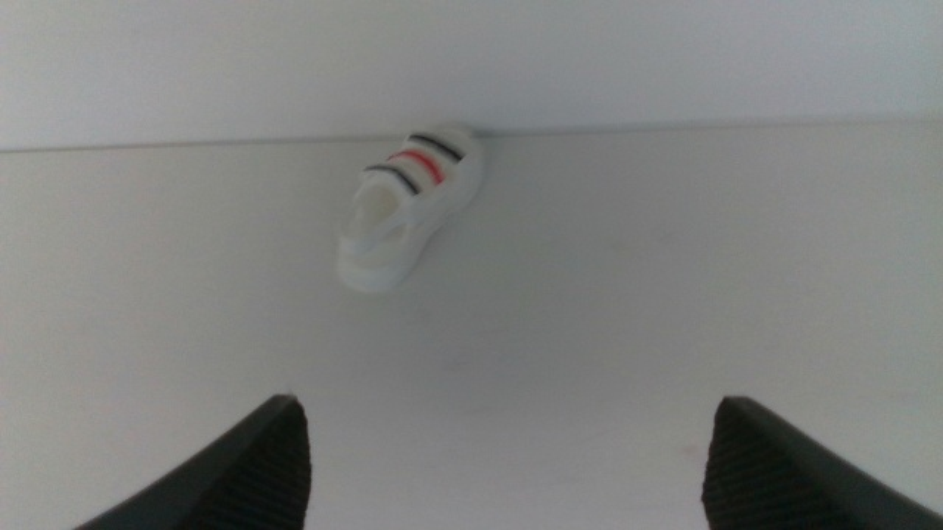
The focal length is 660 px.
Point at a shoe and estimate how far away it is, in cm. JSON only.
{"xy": [410, 206], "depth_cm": 39.3}
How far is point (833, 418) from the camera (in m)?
0.348
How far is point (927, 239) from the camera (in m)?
0.383
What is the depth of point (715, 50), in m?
0.393
